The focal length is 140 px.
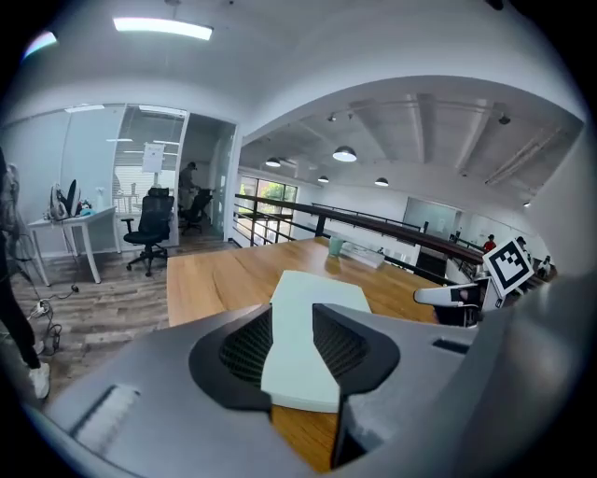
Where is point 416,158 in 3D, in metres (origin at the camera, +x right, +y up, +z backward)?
(4.581, 2.979, -3.950)

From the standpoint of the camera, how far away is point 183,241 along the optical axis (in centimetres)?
229.5

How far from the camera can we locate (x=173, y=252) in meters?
1.837

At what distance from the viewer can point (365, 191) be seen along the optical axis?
6203 mm

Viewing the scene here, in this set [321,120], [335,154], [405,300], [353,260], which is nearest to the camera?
[405,300]

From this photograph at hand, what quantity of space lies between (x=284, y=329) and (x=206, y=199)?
3.278 m

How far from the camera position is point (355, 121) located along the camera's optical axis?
308.5cm

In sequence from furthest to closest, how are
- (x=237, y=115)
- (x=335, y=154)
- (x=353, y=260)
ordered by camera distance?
(x=335, y=154) > (x=237, y=115) > (x=353, y=260)

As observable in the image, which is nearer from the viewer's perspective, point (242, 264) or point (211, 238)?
point (242, 264)

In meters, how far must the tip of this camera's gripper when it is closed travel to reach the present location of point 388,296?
0.515

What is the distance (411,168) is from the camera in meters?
4.490

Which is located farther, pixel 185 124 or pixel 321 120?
pixel 321 120

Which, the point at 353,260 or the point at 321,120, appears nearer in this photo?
the point at 353,260

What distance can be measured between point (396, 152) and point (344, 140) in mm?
2058

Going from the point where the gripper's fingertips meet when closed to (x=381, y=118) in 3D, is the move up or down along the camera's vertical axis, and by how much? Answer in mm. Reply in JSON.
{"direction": "up", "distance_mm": 3115}

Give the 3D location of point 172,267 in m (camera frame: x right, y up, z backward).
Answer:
(-0.427, -0.107, -0.390)

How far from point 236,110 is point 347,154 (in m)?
2.329

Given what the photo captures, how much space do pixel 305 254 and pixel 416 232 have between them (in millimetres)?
726

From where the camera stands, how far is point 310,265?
0.613m

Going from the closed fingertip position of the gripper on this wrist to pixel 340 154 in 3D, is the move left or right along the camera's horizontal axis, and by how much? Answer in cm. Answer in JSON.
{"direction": "right", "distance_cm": 94.2}

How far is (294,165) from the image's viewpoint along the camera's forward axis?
5412mm

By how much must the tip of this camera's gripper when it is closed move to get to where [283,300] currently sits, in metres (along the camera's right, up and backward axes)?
(-0.037, -0.095, -0.202)

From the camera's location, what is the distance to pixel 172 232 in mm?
1999

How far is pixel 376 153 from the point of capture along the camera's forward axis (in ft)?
15.203

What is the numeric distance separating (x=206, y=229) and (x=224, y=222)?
1036 millimetres

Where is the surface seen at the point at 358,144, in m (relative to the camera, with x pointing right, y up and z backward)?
(2.266, 3.329, -4.286)

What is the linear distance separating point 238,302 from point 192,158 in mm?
5099
